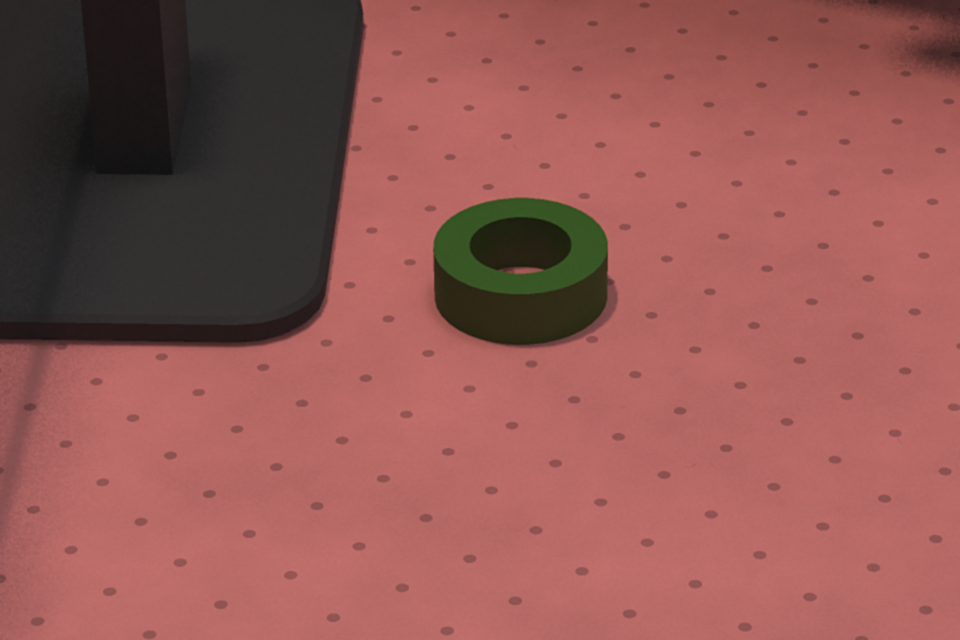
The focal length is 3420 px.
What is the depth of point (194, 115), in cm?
115.1
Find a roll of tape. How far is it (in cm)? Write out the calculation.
Pixel: (520, 295)
Edge pixels: (434, 271), (607, 271)
Size in pixels = 607 − 434 = 173 px
Physical size ≈ 5.4 cm
Distance = focal length × physical size ÷ size in pixels = 3420 × 5.4 ÷ 173 = 106.8 cm
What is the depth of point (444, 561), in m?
0.969
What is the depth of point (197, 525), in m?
0.984
